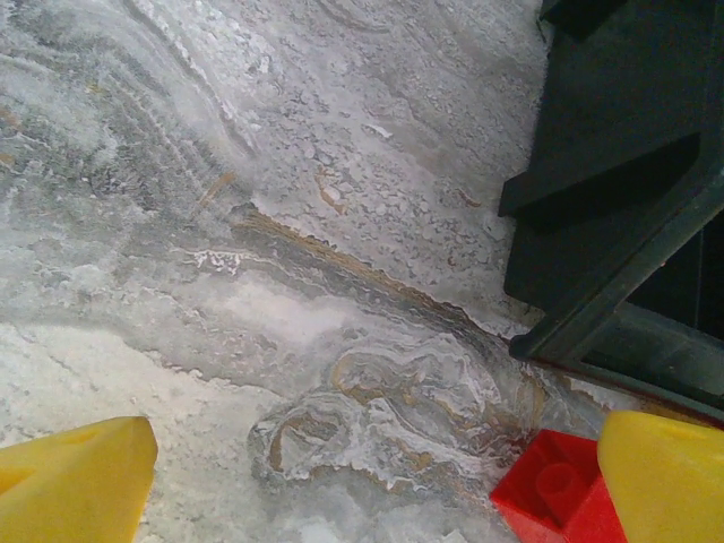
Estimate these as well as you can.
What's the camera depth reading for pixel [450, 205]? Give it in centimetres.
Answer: around 15.5 centimetres
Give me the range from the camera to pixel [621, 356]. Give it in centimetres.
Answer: around 12.7 centimetres
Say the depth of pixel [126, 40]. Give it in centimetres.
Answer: around 12.3 centimetres
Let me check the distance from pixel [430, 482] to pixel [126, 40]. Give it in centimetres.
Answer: around 15.7 centimetres
